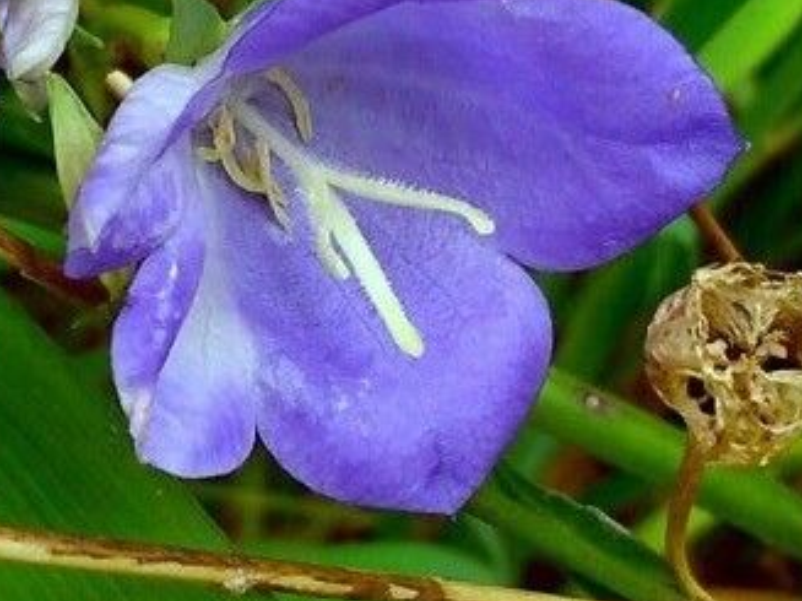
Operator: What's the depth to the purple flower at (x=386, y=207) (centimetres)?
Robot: 17.5
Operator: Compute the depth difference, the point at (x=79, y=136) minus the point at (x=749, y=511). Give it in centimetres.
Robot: -3.5
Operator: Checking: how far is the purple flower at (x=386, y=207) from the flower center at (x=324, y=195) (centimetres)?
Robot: 0.5
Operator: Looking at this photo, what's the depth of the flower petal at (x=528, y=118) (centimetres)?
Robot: 16.9
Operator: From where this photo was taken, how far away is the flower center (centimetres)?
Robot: 17.2
